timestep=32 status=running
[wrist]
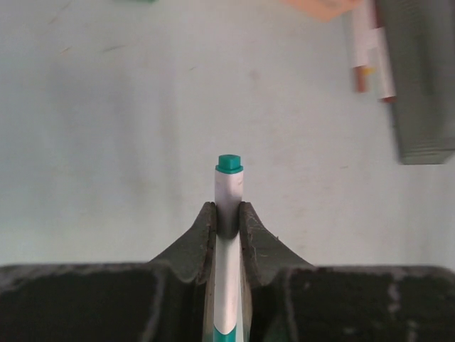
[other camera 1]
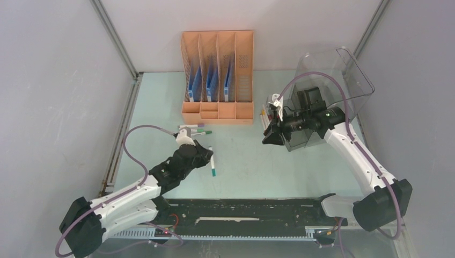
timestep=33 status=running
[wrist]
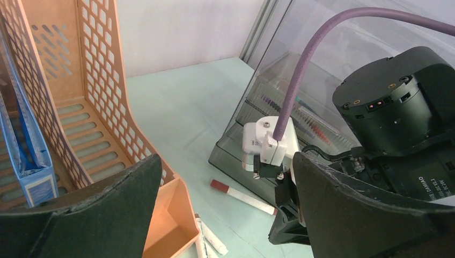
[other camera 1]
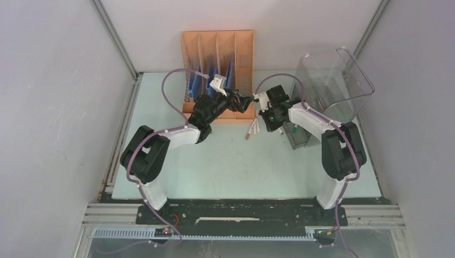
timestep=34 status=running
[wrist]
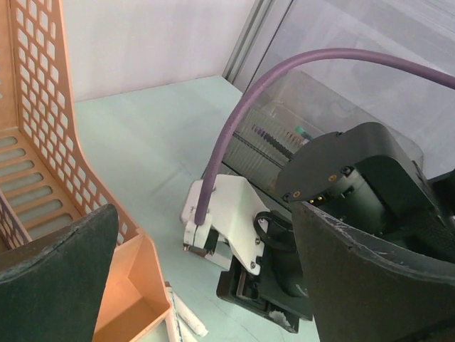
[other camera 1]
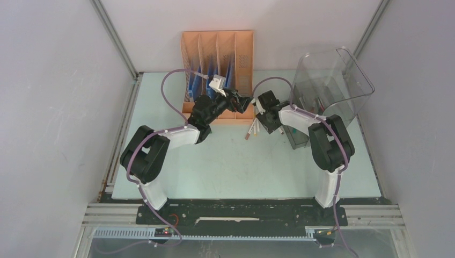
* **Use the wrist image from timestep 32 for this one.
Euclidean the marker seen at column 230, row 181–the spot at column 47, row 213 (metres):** 0.12
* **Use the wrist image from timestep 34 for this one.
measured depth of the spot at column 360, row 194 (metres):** 0.16
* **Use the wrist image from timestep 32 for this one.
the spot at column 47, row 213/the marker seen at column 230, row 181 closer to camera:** marker seen at column 230, row 181
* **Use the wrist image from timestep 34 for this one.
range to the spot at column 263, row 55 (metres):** 0.74
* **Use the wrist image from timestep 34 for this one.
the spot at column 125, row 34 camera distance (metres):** 0.49
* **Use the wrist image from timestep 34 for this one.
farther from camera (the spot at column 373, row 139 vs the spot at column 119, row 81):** spot at column 119, row 81
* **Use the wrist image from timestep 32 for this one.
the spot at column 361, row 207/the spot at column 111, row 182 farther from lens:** spot at column 361, row 207
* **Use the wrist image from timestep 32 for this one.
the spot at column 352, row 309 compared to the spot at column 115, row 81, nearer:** spot at column 352, row 309
